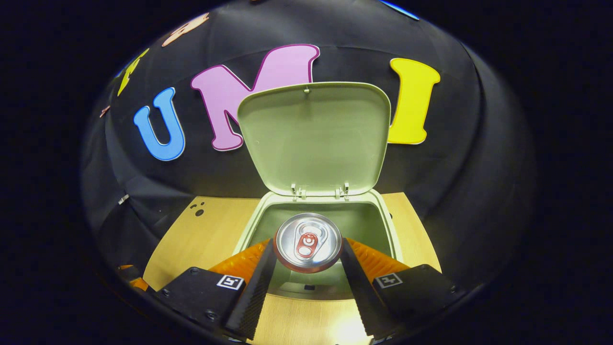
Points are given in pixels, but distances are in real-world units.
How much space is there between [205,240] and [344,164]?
61.1cm

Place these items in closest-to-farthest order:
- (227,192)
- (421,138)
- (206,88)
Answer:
(206,88) → (421,138) → (227,192)

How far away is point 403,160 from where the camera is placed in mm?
429

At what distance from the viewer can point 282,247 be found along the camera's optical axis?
0.119 metres

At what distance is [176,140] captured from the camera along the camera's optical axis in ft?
1.246

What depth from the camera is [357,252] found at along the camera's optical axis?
112 mm

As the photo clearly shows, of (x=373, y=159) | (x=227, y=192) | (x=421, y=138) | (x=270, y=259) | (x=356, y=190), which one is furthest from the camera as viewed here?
(x=227, y=192)

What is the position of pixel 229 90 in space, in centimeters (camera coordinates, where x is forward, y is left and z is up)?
(28.9, 19.1, 24.9)

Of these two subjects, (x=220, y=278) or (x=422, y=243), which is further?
(x=422, y=243)

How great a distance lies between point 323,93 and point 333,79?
0.199 meters

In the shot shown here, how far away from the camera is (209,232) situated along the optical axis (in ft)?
1.708

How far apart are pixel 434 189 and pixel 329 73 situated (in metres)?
0.652

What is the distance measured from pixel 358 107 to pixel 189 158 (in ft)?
1.932

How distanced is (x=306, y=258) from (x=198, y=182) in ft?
2.222

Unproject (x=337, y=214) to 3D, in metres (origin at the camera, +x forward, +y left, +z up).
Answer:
(0.317, -0.068, -0.086)

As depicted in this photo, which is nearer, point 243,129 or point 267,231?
point 243,129

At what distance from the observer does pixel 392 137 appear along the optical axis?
0.368m

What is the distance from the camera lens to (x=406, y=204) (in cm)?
52.9

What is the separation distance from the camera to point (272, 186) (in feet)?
0.875

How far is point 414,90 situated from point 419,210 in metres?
0.615

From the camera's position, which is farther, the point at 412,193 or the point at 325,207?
the point at 412,193

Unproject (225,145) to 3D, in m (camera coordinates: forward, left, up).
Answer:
(0.418, 0.246, 0.113)

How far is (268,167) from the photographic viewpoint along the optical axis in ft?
0.770
